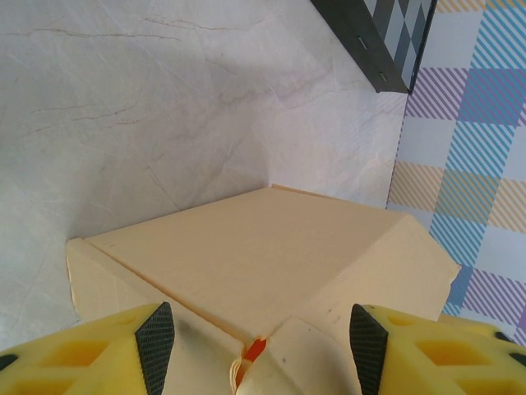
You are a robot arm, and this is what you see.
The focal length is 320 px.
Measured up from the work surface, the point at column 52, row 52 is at 0.000 metres.
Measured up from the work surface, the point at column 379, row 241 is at 0.105 metres.
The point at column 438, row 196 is 0.076 metres above the work surface.
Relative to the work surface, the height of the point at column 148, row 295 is 0.058 metres.
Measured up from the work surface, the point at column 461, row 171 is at 0.102 metres.
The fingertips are 0.096 metres off the work surface.
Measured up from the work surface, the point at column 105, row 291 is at 0.032 metres.
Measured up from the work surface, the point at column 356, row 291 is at 0.109 metres.
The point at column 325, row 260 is 0.093 metres above the work surface.
